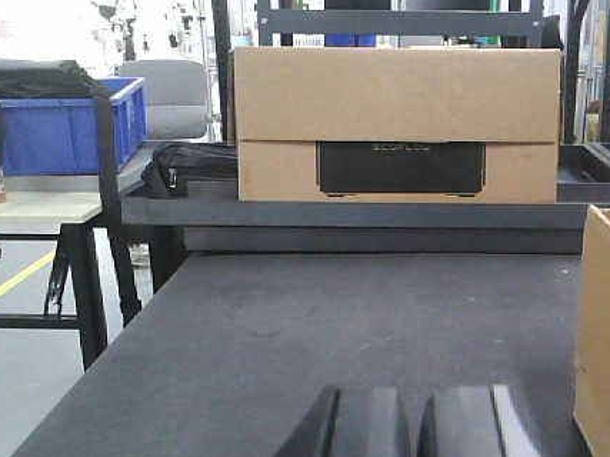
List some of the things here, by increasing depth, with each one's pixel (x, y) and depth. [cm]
closed cardboard box: [313, 123], 97.6 cm
black bag: [173, 164], 138.7 cm

